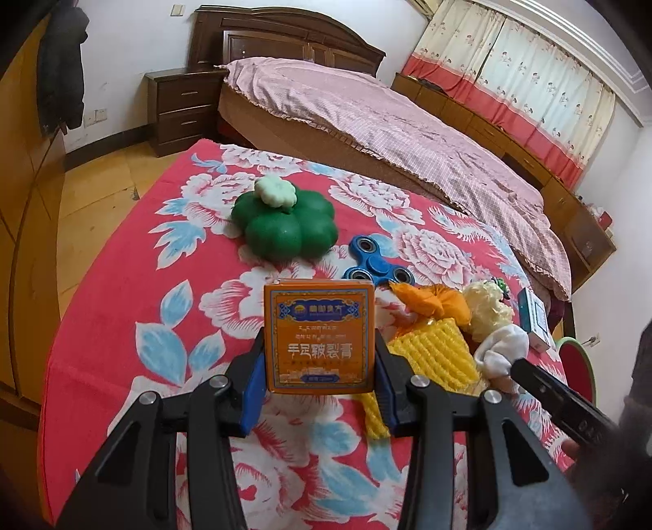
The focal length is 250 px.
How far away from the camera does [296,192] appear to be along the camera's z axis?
22.9cm

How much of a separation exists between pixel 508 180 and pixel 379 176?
1012mm

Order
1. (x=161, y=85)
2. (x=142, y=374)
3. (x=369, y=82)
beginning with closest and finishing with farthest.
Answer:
(x=142, y=374) < (x=161, y=85) < (x=369, y=82)

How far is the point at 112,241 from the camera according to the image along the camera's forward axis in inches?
6.40

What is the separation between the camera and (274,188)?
195 mm

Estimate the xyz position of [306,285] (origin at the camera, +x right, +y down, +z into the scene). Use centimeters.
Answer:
(-0.6, 0.6, 9.7)

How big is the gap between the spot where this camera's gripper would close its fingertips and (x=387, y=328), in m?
0.079

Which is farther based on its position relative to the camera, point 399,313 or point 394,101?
point 394,101

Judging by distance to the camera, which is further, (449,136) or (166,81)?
(449,136)

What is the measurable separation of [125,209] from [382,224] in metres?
1.144

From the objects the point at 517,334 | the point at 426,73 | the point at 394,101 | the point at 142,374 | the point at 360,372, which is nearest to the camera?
the point at 360,372

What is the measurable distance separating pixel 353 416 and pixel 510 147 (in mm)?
3126

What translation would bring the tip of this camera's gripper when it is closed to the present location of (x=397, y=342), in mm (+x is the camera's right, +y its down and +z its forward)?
(47, 11, 19)

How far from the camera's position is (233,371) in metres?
0.080

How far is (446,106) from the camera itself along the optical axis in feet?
7.385

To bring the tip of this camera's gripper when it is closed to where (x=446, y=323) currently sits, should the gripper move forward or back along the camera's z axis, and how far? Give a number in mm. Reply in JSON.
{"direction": "forward", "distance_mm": 23}

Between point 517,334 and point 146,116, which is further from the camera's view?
point 146,116

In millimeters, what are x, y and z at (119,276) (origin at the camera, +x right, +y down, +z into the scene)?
(-158, 5, 147)

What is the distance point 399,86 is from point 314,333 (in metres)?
3.533

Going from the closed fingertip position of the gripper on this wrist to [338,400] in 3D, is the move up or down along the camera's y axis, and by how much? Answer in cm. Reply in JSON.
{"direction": "down", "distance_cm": 4.8}

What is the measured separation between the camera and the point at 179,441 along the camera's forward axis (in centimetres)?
9.5

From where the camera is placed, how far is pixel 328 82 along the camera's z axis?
1.267 metres

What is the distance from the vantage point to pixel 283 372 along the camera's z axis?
0.093 meters

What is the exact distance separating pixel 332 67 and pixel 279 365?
2.432m

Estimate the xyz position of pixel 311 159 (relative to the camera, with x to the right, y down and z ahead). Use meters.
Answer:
(-0.045, -0.428, 0.909)

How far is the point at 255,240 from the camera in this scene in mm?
189

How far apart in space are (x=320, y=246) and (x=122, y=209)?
1.147 metres
